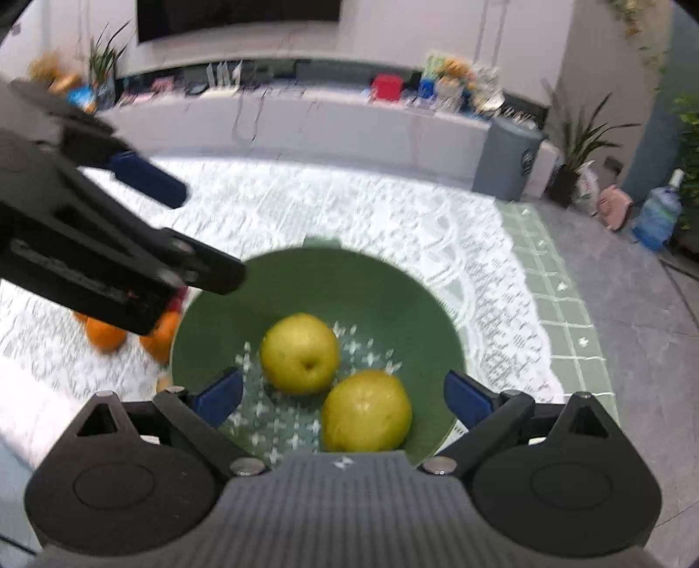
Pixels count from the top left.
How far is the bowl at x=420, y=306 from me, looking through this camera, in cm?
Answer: 25.2 cm
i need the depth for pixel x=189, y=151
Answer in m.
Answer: 1.556 m
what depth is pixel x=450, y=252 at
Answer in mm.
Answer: 417 mm
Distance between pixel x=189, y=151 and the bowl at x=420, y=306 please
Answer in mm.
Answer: 1790 mm
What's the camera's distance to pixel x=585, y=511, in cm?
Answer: 3.5 cm
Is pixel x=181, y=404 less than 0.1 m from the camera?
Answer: yes
